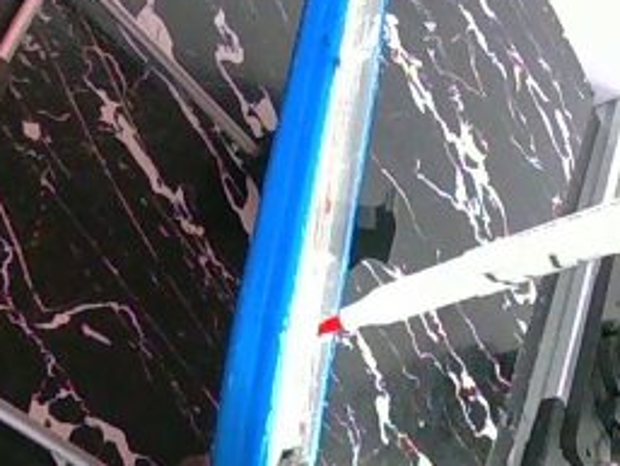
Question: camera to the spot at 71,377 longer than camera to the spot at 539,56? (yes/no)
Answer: No

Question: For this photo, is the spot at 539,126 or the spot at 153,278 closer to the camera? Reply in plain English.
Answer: Weighing the spot at 539,126 against the spot at 153,278 for camera distance, the nearer is the spot at 153,278.

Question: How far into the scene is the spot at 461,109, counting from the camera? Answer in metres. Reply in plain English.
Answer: The distance from the camera to the spot at 461,109 comes out to 0.549 metres.

